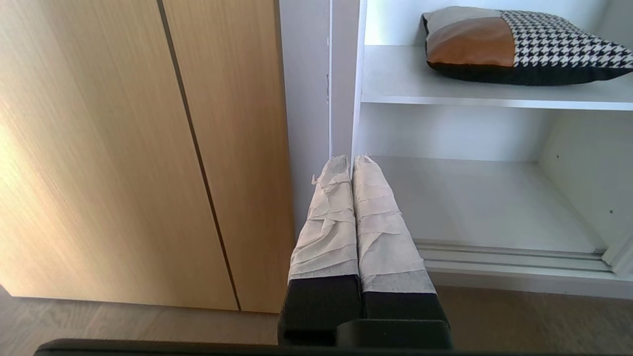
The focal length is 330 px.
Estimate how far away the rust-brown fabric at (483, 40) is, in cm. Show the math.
Physical size ≈ 20.1 cm
Edges: (429, 38), (513, 42)
Size in the image = √((513 − 429)² + (42 − 38)²) = 84 px
Depth = focal length × physical size ÷ size in the image = 330 × 20.1 ÷ 84 = 79.0 cm
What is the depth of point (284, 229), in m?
0.706
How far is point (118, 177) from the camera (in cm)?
65.3
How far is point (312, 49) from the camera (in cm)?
61.4
